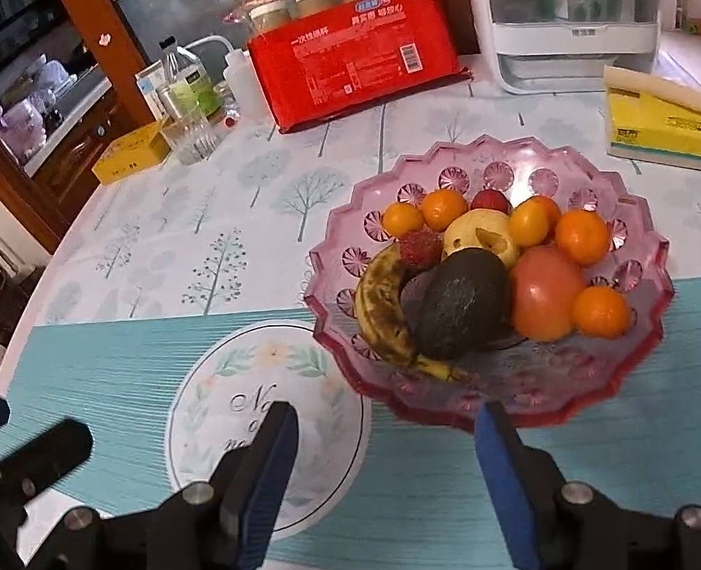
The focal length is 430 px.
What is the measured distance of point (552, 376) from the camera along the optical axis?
0.257m

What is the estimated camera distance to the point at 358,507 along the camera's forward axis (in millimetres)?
278

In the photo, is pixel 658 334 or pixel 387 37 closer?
pixel 658 334

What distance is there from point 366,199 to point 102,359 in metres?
0.373

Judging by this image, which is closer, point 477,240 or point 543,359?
point 543,359

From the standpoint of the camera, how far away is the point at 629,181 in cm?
37.4

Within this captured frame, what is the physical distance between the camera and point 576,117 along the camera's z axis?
1.507 ft

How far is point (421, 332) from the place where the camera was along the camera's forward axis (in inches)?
11.01

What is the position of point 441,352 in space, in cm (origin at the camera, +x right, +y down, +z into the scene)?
(6.0, 4.4, 27.5)

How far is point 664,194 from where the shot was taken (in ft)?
1.146

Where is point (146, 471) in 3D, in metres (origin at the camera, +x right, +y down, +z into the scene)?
(-0.200, 0.176, 0.347)

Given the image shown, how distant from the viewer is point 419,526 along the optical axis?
0.843 feet

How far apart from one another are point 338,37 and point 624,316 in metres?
0.509

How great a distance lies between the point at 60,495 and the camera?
356 millimetres

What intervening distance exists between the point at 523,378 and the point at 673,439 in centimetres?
12.9

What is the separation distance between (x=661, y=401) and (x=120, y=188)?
88.2cm

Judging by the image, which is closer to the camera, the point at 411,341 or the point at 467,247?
the point at 411,341
